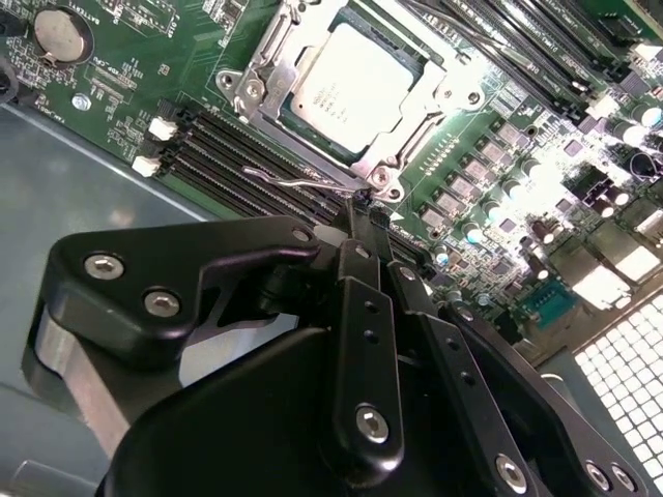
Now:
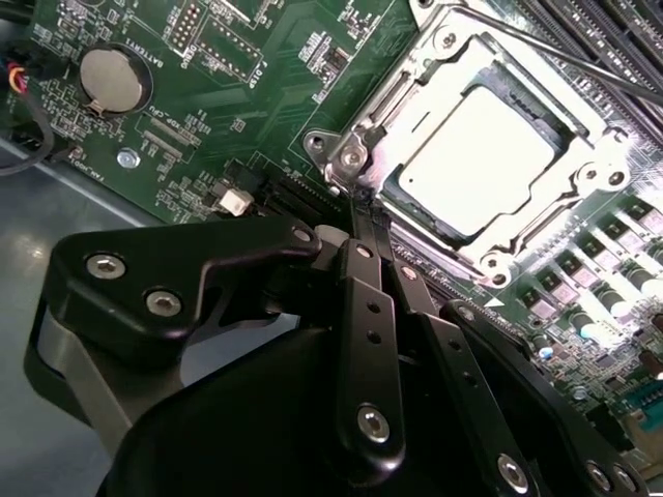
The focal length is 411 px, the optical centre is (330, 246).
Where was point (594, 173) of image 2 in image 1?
[450, 93]
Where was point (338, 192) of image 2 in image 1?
[246, 120]
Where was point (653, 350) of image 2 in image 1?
[539, 256]
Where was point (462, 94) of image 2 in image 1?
[329, 30]
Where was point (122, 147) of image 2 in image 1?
[76, 93]
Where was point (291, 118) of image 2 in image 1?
[204, 61]
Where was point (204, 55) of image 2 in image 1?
[130, 12]
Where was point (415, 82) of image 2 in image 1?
[292, 22]
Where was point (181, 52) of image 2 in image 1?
[112, 10]
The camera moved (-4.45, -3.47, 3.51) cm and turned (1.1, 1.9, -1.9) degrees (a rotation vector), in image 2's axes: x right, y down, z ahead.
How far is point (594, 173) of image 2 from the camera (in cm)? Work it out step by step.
Match in image 1: (450, 93)
Lens distortion: small
Without the rotation = (450, 93) rotated by (-1.1, -1.9, 1.9) degrees = (439, 107)
Parallax in x = 439 - 594 = -155 px
Pixels from centre = 439 - 330 = 109 px
Depth = (focal length · move right - pixels from centre · move ahead) / parallax = (411 · (-4.45) - 109 · 3.51) / (-155) = (-1828.95 - 382.59) / (-155) = -2211.54 / (-155) = 14.3 cm
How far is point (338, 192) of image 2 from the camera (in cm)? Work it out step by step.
Match in image 1: (246, 120)
Lens distortion: small
Without the rotation = (246, 120) rotated by (-1.1, -1.9, 1.9) degrees = (236, 125)
Parallax in x = 236 - 338 = -102 px
Pixels from centre = 236 - 330 = -94 px
Depth = (focal length · move right - pixels from centre · move ahead) / parallax = (411 · (-4.45) - (-94) · 3.51) / (-102) = (-1828.95 - (-329.94)) / (-102) = -1499.01 / (-102) = 14.7 cm
